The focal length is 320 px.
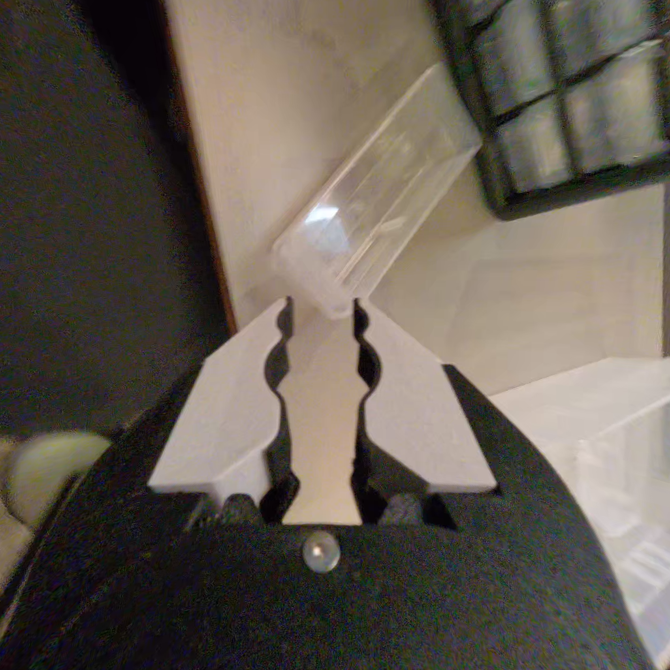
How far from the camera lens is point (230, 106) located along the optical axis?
0.174 m

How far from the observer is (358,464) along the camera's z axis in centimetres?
23.4

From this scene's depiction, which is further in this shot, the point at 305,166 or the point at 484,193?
the point at 484,193

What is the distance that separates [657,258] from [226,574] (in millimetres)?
608

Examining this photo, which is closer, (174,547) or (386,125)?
(174,547)

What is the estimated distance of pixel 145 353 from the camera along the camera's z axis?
20.9 cm

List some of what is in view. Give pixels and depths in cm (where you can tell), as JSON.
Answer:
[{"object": "dark mass", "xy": [47, 198], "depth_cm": 15.5}, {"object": "small clear drawer", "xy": [376, 214]}]

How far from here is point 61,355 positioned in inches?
7.09

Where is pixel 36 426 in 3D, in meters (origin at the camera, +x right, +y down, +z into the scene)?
(-0.199, 0.060, 0.207)

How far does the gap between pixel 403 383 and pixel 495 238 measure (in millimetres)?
253

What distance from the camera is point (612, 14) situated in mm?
171

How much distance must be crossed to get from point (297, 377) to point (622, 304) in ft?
1.401

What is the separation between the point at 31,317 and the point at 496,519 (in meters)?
0.223

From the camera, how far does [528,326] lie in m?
0.318

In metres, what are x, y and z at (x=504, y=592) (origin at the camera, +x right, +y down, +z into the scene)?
(0.024, 0.037, 0.047)

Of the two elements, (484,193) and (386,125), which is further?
(484,193)

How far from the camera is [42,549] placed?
0.051 m

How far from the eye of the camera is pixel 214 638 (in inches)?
1.62
